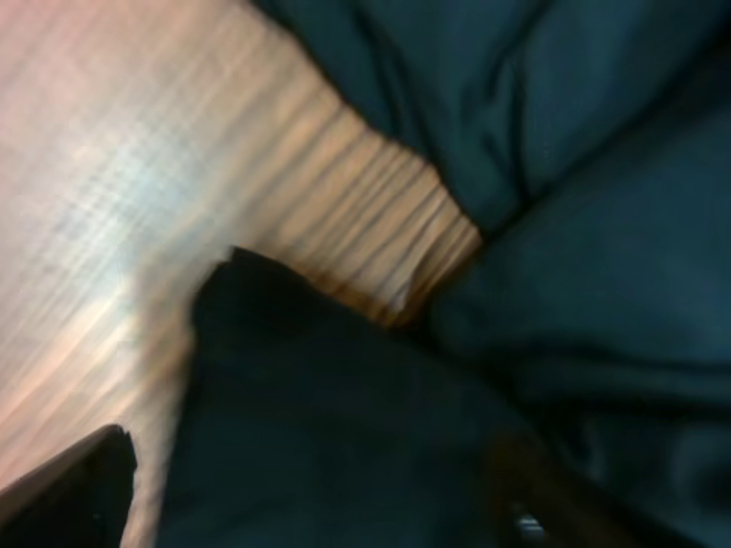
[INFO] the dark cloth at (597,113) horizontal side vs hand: Right
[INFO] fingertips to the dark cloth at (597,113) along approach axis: 9.9 centimeters
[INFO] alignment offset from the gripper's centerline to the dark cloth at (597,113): Right 9.6 centimeters, then up 5.1 centimeters
